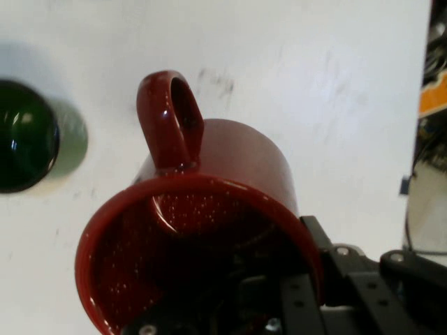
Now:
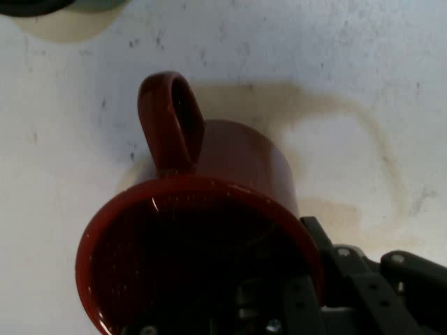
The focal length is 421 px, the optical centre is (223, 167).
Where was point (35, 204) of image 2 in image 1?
[6, 310]
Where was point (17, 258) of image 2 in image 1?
out of view
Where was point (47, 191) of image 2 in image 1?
[15, 299]
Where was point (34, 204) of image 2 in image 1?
[5, 310]
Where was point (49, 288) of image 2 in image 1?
out of view
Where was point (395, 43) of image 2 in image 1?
hidden
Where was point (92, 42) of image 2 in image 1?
[49, 198]
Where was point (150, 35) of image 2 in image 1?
[87, 192]
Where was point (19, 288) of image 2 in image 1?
out of view
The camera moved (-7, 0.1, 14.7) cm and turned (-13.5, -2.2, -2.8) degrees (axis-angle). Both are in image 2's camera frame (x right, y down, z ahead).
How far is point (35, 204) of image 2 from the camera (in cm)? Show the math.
In image 1: (6, 310)
Lens distortion: small
With the camera's turn undone = (6, 310) rotated by (13.5, 2.2, 2.8) degrees = (32, 195)
Parallax in y = 195 - 204 = -9 px, too small to triangulate
Depth by eye ≈ 29.6 cm
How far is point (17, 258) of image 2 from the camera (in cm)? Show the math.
In image 1: out of view, so can't triangulate
Depth by eye ≈ 31.0 cm
